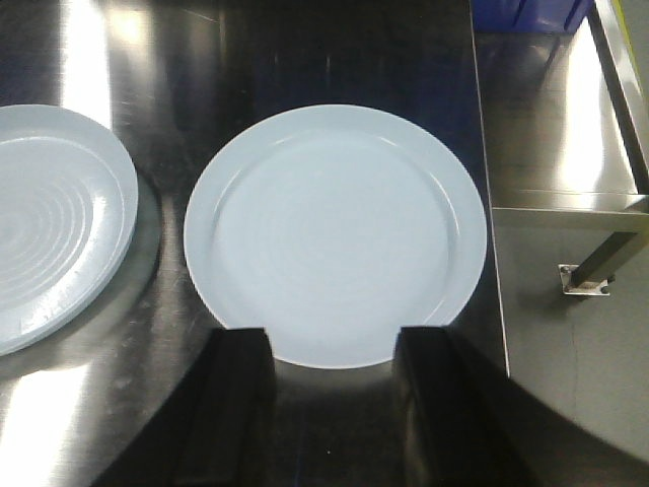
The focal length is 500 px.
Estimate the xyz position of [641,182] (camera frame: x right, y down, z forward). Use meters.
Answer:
(0.532, -0.078, 0.840)

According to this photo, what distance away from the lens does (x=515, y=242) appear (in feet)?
4.043

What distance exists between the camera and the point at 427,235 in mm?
321

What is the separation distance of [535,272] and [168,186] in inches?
41.46

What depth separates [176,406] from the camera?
0.278 feet

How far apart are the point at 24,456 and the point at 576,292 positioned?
108.1 centimetres

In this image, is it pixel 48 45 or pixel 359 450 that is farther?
pixel 48 45

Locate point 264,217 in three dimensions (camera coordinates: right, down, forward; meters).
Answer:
(-0.037, -0.007, 0.327)

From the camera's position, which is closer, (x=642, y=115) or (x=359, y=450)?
(x=359, y=450)

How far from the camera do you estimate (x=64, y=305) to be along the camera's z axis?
0.300 meters

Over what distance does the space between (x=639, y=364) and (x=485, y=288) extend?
99.3 cm

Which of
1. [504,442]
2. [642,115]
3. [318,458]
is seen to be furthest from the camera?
[642,115]

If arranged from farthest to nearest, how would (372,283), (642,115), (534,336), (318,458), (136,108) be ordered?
(534,336) → (642,115) → (136,108) → (372,283) → (318,458)

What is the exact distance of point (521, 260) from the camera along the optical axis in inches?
47.59

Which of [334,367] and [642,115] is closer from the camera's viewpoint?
[334,367]

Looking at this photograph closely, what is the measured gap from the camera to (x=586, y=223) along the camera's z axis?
832 millimetres

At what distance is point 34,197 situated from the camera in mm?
341

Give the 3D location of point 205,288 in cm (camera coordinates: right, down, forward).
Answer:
(-6.8, 3.5, 29.5)

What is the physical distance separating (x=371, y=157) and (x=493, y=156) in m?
0.589

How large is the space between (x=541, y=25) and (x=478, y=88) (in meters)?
0.757

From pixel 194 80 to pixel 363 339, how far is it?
0.791ft

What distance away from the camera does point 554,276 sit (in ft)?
3.887

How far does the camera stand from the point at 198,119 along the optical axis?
37.4 centimetres
